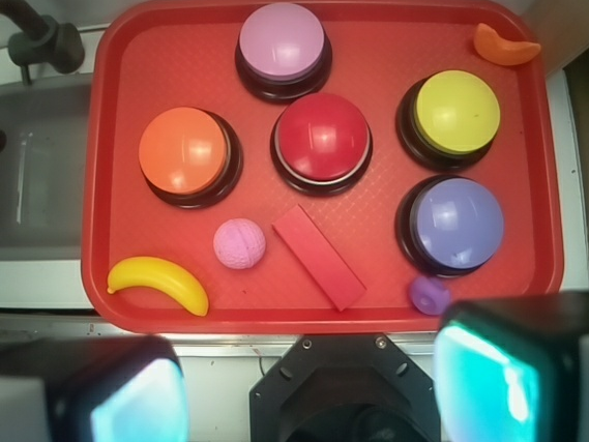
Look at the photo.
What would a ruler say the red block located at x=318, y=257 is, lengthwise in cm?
9.3
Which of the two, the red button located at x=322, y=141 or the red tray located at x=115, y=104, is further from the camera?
red tray
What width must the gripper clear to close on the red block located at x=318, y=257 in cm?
2.9
